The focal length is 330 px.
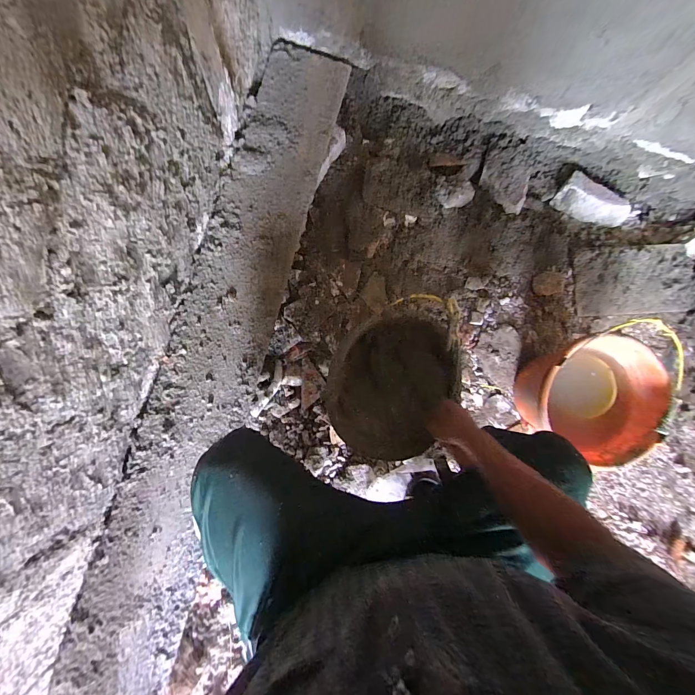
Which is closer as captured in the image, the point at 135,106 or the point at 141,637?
the point at 135,106

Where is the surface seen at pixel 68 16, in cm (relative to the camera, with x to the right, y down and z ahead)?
(-28.5, -33.8, 33.9)

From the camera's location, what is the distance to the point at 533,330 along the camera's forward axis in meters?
0.878

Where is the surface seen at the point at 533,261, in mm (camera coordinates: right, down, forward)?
(511, -235, 911)

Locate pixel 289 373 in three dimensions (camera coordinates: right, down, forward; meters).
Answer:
(-0.144, 0.064, 0.822)

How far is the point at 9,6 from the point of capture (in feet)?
0.926

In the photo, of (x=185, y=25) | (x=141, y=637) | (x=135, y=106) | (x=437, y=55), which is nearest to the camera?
(x=135, y=106)

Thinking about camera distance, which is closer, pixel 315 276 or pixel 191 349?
pixel 191 349

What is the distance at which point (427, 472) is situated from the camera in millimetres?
784

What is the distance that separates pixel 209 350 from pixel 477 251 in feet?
2.421

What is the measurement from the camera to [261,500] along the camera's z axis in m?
0.468

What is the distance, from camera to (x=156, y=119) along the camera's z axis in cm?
50.3

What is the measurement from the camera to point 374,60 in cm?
82.5

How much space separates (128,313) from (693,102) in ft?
4.086

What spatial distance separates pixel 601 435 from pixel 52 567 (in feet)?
3.507

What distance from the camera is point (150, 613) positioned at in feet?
2.158

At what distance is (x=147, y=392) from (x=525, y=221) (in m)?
1.047

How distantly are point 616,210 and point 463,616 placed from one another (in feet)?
3.626

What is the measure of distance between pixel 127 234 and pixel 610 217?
3.796ft

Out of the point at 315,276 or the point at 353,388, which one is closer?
the point at 353,388

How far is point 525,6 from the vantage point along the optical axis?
64.8cm

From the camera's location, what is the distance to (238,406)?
725 mm

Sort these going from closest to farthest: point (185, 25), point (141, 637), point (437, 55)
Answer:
point (185, 25) < point (141, 637) < point (437, 55)
